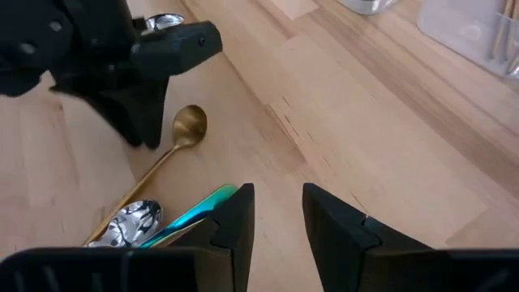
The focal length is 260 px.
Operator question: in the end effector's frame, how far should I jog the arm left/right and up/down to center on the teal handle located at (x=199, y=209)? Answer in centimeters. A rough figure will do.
6 centimeters to the left, 6 centimeters down

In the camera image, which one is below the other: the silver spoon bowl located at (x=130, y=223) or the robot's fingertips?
The silver spoon bowl located at (x=130, y=223)

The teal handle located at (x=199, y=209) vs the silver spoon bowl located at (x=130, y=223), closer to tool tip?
The teal handle

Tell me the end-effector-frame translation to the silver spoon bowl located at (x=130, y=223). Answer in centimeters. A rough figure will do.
11 centimeters to the left, 7 centimeters down, 7 centimeters forward

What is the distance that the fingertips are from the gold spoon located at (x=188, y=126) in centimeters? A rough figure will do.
16 centimeters

